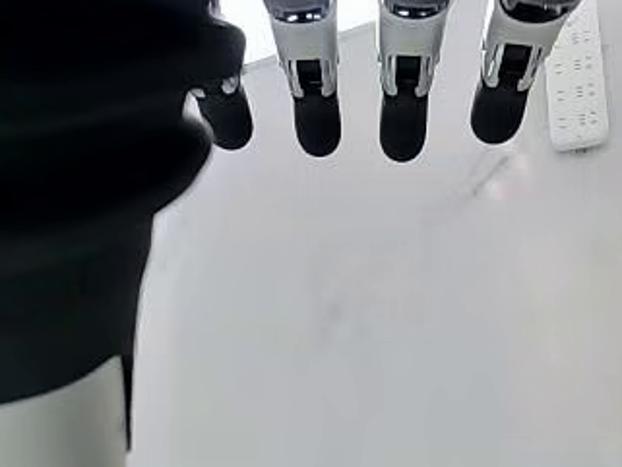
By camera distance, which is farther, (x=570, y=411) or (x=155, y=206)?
(x=570, y=411)

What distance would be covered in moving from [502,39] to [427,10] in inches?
0.76

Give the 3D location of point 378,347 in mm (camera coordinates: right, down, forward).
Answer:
(98, 165, 865)

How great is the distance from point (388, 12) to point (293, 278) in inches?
32.69

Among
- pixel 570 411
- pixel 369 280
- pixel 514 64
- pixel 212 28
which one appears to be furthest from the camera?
pixel 369 280

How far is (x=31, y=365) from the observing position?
65mm

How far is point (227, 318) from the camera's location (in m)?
0.983

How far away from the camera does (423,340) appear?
838 mm

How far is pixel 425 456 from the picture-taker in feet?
2.629

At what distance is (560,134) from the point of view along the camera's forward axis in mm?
801

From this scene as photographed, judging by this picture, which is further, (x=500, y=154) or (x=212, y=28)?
(x=500, y=154)

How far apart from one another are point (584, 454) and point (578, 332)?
0.144m

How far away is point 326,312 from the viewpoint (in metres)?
0.916

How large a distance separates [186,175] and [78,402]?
28 mm

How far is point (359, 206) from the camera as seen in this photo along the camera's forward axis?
93.4 cm

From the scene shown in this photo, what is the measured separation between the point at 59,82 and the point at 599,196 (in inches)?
32.15

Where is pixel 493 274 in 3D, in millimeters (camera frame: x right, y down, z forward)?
(248, 57, 815)

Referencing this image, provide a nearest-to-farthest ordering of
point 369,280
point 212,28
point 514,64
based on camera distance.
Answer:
point 212,28 < point 514,64 < point 369,280

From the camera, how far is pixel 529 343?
77.2 centimetres

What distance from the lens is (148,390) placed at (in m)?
1.010

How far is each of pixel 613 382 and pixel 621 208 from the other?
217 mm

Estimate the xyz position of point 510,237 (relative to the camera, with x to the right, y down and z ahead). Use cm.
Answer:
(27.2, 0.7, 81.4)

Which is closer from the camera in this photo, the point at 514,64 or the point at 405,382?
the point at 514,64
